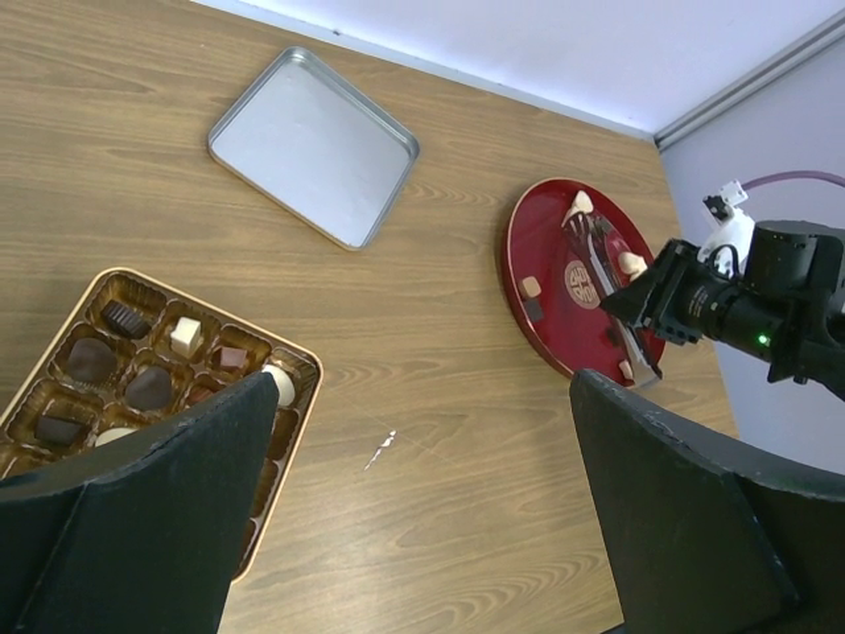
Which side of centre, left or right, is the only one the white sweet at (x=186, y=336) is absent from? right
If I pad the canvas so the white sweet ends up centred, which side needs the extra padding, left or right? left
